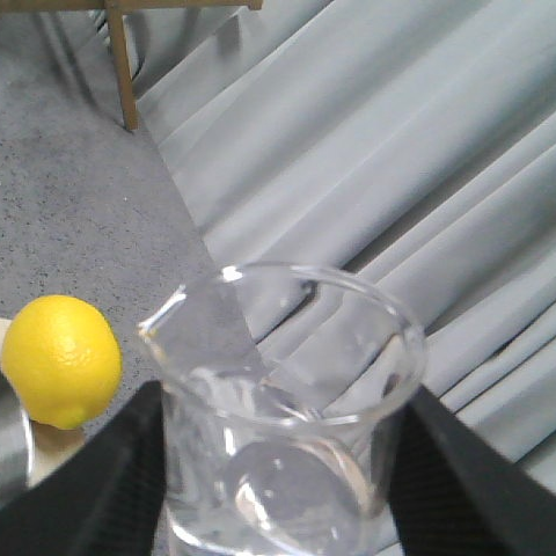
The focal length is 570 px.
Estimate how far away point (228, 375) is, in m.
0.111
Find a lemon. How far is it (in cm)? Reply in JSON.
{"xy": [60, 361], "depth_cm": 31.9}
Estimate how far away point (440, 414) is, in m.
0.097
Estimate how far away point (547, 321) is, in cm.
52.7
